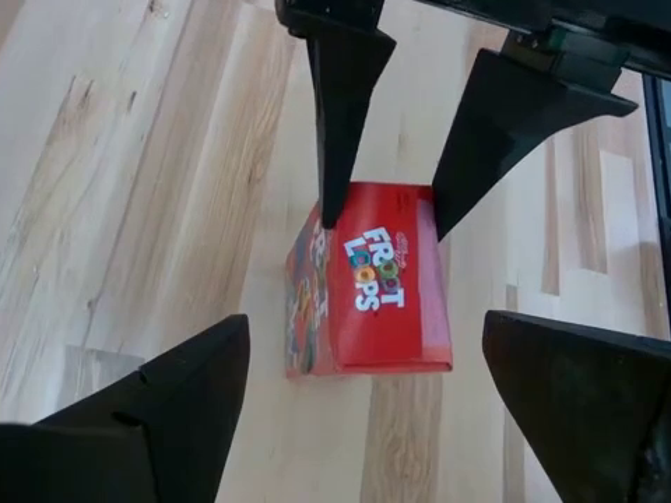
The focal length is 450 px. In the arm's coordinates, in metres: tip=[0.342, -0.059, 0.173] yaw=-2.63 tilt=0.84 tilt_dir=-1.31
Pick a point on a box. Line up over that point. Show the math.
Box: at (365, 287)
Where the gripper would land: (265, 416)
Gap right in the picture ≈ 0.015 m
Gap up in the picture ≈ 0.029 m
Picture right, in the arm's axes = (cos(yaw), sin(yaw)) = (cos(-2.63), sin(-2.63)) = (-0.872, -0.490)
Picture up, in the arm's axes = (-sin(yaw), cos(yaw)) = (0.490, -0.872)
Move = gap right × picture right + gap up × picture up = 0.015 × (-0.872, -0.490) + 0.029 × (0.490, -0.872) = (0.001, -0.033) m
Goal = tip + move = (0.342, -0.059) + (0.001, -0.033) = (0.343, -0.092) m
Distance to move = √(0.001² + (-0.033)²) = 0.033 m
Lined up before the move (within 0.02 m)? 0.033 ≥ 0.02, so no
